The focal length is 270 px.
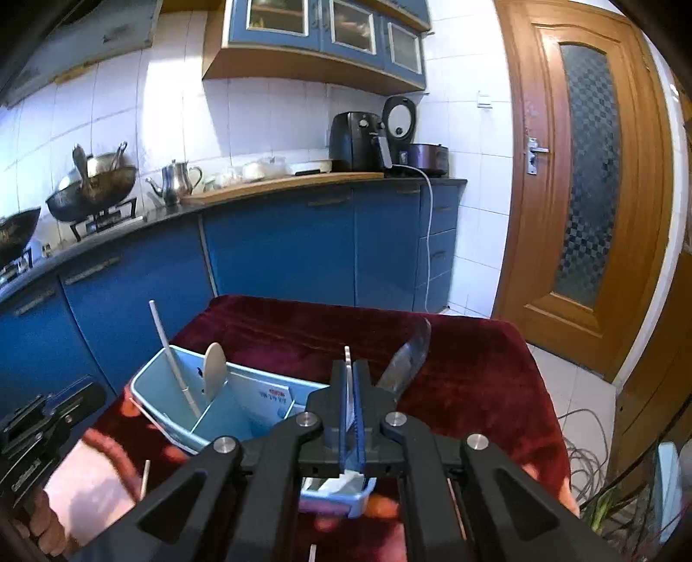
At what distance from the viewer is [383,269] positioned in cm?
101.7

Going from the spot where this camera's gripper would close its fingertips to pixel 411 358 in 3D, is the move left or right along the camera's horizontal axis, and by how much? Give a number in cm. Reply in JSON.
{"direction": "right", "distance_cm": 3.2}

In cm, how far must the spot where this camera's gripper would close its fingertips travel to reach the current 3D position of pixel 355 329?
27.8

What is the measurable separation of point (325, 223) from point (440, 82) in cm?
114.1

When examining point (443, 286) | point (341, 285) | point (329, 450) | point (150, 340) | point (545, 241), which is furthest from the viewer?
point (443, 286)

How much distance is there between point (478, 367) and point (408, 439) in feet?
0.969

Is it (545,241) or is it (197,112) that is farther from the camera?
(545,241)

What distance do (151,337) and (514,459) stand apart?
0.717 m

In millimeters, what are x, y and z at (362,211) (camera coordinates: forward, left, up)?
(837, -52, 291)

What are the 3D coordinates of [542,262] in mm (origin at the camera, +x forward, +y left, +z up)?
(1010, -938, 181)

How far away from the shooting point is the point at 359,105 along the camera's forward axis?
3.899ft

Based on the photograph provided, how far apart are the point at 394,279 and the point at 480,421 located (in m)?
0.873

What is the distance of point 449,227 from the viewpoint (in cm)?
126.6

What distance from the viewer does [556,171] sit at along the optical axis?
79.3cm

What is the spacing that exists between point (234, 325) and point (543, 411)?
473 millimetres

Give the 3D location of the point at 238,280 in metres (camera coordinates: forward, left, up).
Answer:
(0.634, 0.276, 0.051)

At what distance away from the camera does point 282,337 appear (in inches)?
15.49

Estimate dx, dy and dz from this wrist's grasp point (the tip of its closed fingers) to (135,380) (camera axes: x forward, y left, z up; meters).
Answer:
(0.026, 0.171, -0.028)

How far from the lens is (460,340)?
1.199 ft

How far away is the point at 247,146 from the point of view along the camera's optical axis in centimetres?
93.8

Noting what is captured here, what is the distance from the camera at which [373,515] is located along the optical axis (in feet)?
0.583

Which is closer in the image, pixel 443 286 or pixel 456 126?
pixel 456 126

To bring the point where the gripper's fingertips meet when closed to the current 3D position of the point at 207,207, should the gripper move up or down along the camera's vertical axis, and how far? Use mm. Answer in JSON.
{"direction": "up", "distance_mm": 238}

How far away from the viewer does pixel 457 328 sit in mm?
393

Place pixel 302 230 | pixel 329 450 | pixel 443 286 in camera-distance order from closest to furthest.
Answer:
1. pixel 329 450
2. pixel 302 230
3. pixel 443 286

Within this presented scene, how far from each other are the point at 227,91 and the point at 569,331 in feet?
6.296

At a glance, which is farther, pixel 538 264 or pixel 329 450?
pixel 538 264
